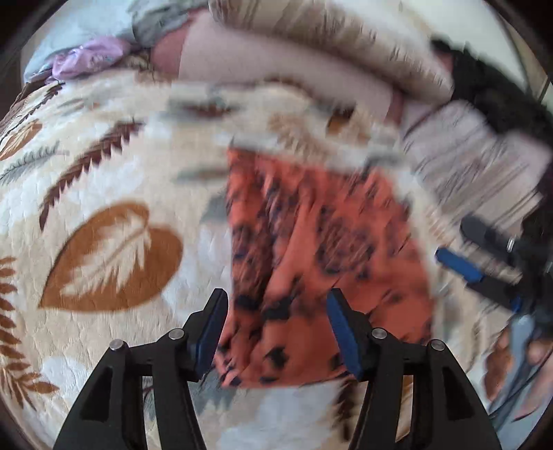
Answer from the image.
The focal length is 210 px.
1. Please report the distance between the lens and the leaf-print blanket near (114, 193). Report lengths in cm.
I'd estimate 17.9 cm.
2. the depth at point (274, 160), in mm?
Close to 225 mm.
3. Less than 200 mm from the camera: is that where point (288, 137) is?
no
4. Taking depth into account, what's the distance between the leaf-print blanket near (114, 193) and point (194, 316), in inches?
roughly 7.4 in
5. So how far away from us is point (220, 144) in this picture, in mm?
Looks like 267 mm.
